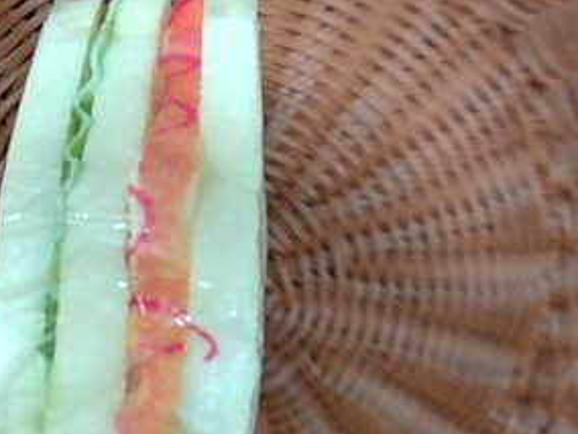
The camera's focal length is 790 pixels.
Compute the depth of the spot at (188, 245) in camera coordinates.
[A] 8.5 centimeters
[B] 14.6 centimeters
B

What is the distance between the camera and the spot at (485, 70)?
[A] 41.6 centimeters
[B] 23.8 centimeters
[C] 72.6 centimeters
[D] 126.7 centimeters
B

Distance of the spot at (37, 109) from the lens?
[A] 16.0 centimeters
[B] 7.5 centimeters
A

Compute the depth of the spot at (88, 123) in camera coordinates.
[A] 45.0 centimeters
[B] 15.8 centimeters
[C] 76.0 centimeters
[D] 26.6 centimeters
B

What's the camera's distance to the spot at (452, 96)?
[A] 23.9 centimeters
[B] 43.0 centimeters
A

